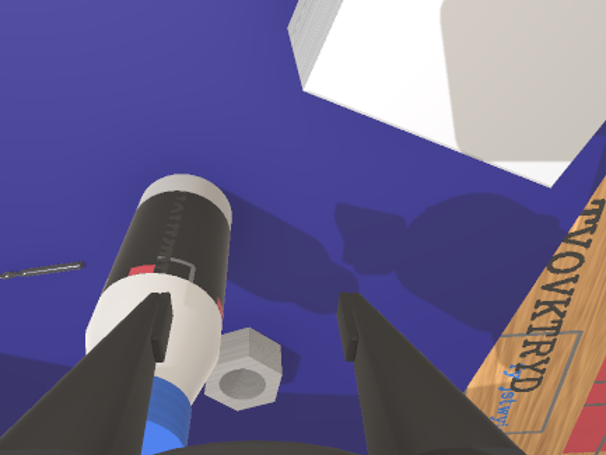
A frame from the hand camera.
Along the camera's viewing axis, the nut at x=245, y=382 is 269 millimeters out.
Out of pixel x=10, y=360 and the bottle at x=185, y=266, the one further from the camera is pixel x=10, y=360.
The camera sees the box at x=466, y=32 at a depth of 108 millimeters.
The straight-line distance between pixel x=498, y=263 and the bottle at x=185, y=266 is 163 millimeters.
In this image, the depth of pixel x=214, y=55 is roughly 178 millimeters.
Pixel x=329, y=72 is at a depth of 110 millimeters.
